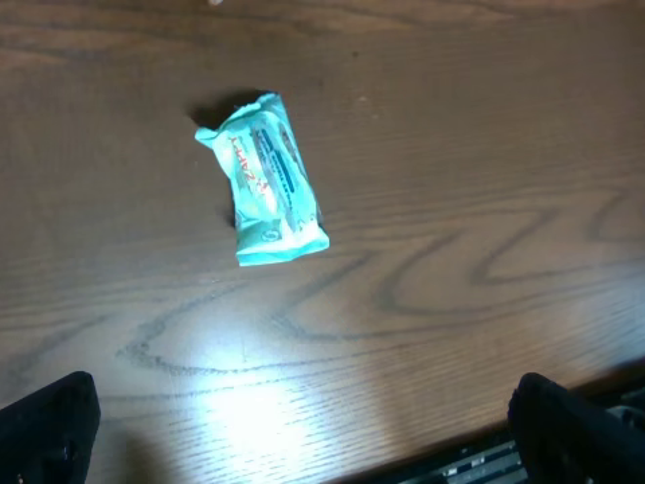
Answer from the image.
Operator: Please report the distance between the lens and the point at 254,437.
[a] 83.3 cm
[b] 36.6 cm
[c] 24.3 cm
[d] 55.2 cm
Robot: [b] 36.6 cm
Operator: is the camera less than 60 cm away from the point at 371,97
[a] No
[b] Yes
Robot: [b] Yes
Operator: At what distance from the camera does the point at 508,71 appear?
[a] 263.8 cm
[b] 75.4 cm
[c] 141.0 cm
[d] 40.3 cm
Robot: [d] 40.3 cm
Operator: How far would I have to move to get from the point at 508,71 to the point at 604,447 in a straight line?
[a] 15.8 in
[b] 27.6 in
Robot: [a] 15.8 in
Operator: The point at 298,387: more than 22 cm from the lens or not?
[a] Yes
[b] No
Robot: [a] Yes
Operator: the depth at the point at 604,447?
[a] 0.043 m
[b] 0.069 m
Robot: [b] 0.069 m
